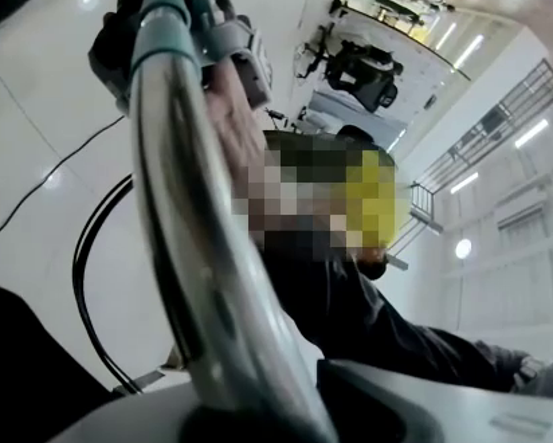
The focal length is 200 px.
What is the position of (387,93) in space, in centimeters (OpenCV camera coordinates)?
(106.0, -135.8, 179.8)

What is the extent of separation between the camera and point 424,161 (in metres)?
3.828

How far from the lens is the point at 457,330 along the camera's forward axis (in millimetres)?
3211

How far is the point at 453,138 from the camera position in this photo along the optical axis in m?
3.190

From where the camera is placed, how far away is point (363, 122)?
3.349 meters

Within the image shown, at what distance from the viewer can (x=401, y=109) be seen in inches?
113.18

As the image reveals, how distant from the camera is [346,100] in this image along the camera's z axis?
3.168m

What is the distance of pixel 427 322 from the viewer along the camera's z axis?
3726 millimetres

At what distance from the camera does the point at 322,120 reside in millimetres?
3229

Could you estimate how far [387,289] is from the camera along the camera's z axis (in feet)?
12.489

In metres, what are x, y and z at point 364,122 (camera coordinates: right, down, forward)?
(1.484, -1.800, 3.342)
